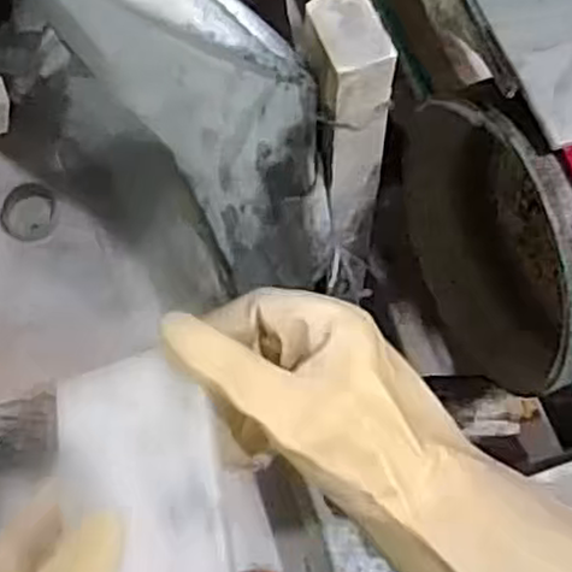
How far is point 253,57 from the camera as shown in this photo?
2.356ft

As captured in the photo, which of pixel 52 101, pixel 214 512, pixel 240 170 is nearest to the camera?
pixel 214 512

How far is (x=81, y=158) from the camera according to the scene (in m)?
1.391

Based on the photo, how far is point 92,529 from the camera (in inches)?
14.41

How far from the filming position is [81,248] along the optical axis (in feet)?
4.337

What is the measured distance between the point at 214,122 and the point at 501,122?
36.7 centimetres

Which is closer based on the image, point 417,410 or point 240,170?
point 417,410

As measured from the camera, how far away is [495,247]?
84.3cm

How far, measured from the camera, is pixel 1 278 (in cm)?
130.3

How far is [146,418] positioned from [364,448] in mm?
93

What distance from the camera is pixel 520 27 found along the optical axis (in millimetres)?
641

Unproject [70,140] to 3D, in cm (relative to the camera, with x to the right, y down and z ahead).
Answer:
(-35.6, -24.1, 138.2)

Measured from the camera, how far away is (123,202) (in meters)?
1.289

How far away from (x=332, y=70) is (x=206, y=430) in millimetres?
363

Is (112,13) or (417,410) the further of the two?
(112,13)

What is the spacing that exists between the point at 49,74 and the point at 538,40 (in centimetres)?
90.8

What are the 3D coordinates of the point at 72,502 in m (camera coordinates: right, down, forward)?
(-0.092, 0.091, 0.381)

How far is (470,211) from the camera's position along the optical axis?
85.0 centimetres

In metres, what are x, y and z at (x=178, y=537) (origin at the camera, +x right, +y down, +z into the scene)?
(-0.043, 0.098, 0.356)

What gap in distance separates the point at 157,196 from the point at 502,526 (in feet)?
2.980

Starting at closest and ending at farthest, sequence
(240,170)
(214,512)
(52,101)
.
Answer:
(214,512) < (240,170) < (52,101)

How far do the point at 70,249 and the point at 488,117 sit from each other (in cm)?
82.8
